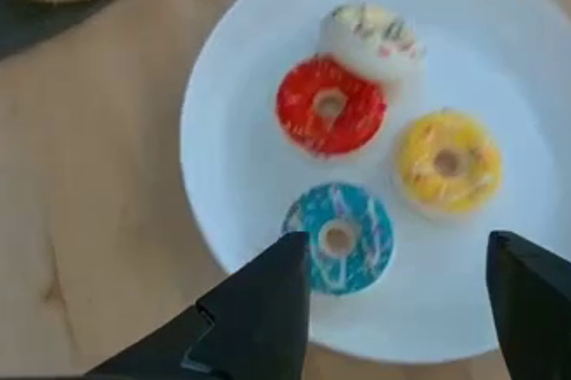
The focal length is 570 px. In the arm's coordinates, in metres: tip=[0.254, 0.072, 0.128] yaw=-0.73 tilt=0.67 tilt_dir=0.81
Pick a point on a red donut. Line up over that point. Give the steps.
Red donut: at (331, 106)
Spot straight below the gripper: (375, 311)
Offset right in the image ≈ -0.020 m
Offset up in the image ≈ 0.090 m
Image right, in the arm's axes = (cos(yaw), sin(yaw)) = (cos(-0.73), sin(-0.73)) = (0.745, -0.667)
Image up, in the arm's axes = (-sin(yaw), cos(yaw)) = (0.667, 0.745)
Move = offset right × image right + offset up × image up = -0.020 × (0.745, -0.667) + 0.090 × (0.667, 0.745) = (0.045, 0.080) m
Goal = tip + move = (0.254, 0.072) + (0.045, 0.080) = (0.299, 0.152) m
Distance to move = √(0.045² + 0.080²) = 0.092 m
Already lined up (within 0.02 m)? 0.092 ≥ 0.02, so no
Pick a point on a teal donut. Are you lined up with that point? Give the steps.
Teal donut: at (338, 213)
Spot straight below the gripper: (375, 311)
Offset right in the image ≈ -0.016 m
Offset up in the image ≈ 0.039 m
Image right, in the arm's axes = (cos(yaw), sin(yaw)) = (cos(-0.73), sin(-0.73)) = (0.745, -0.667)
Image up, in the arm's axes = (-sin(yaw), cos(yaw)) = (0.667, 0.745)
Move = offset right × image right + offset up × image up = -0.016 × (0.745, -0.667) + 0.039 × (0.667, 0.745) = (0.014, 0.040) m
Goal = tip + move = (0.254, 0.072) + (0.014, 0.040) = (0.268, 0.112) m
Distance to move = √(0.014² + 0.040²) = 0.042 m
Lined up (within 0.02 m)? 0.042 ≥ 0.02, so no
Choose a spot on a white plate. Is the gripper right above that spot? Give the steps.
White plate: at (516, 71)
Spot straight below the gripper: (375, 311)
Offset right in the image ≈ 0.072 m
Offset up in the image ≈ 0.116 m
Image right, in the arm's axes = (cos(yaw), sin(yaw)) = (cos(-0.73), sin(-0.73)) = (0.745, -0.667)
Image up, in the arm's axes = (-sin(yaw), cos(yaw)) = (0.667, 0.745)
Move = offset right × image right + offset up × image up = 0.072 × (0.745, -0.667) + 0.116 × (0.667, 0.745) = (0.131, 0.038) m
Goal = tip + move = (0.254, 0.072) + (0.131, 0.038) = (0.385, 0.110) m
Distance to move = √(0.131² + 0.038²) = 0.136 m
Lined up (within 0.02 m)? 0.136 ≥ 0.02, so no
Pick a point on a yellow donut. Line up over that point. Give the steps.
Yellow donut: at (450, 158)
Spot straight below the gripper: (375, 311)
Offset right in the image ≈ 0.033 m
Offset up in the image ≈ 0.066 m
Image right, in the arm's axes = (cos(yaw), sin(yaw)) = (cos(-0.73), sin(-0.73)) = (0.745, -0.667)
Image up, in the arm's axes = (-sin(yaw), cos(yaw)) = (0.667, 0.745)
Move = offset right × image right + offset up × image up = 0.033 × (0.745, -0.667) + 0.066 × (0.667, 0.745) = (0.069, 0.027) m
Goal = tip + move = (0.254, 0.072) + (0.069, 0.027) = (0.323, 0.099) m
Distance to move = √(0.069² + 0.027²) = 0.074 m
Already lined up (within 0.02 m)? 0.074 ≥ 0.02, so no
